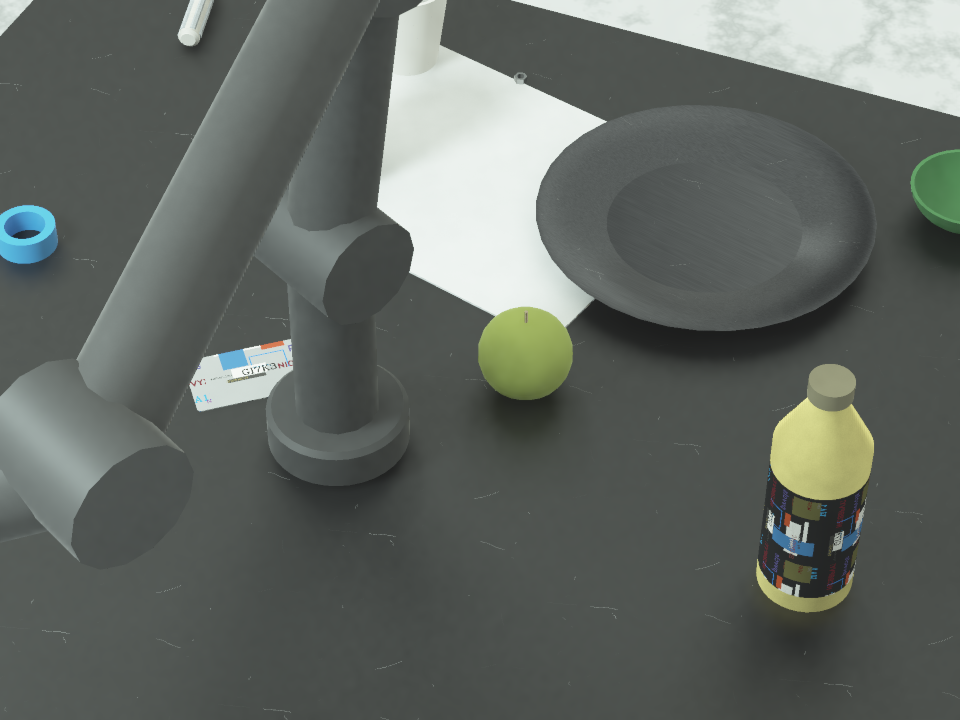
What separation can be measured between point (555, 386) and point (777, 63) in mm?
1755

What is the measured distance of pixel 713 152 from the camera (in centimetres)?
203.4

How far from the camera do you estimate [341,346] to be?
171.4 cm

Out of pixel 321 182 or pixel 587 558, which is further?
pixel 587 558

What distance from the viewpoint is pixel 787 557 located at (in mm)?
1673

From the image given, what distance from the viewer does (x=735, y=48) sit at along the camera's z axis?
3511 millimetres

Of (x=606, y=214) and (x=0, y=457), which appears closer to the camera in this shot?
(x=0, y=457)

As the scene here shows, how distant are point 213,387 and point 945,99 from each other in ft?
5.983

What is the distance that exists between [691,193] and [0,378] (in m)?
0.562

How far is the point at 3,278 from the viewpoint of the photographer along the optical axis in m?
1.938

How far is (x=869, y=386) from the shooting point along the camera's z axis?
6.095 feet

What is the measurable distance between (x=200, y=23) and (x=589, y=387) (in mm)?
528

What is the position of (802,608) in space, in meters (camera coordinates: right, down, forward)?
(0.219, 0.169, 1.703)

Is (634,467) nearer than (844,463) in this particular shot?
No

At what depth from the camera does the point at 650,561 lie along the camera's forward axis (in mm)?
1737

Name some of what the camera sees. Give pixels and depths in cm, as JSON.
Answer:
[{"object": "card", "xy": [240, 375], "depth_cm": 186.3}, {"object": "bottle", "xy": [815, 496], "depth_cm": 162.3}]

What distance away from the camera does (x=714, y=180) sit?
2014 millimetres

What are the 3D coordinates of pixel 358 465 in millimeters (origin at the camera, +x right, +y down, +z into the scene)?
(-86, 74, 1769)
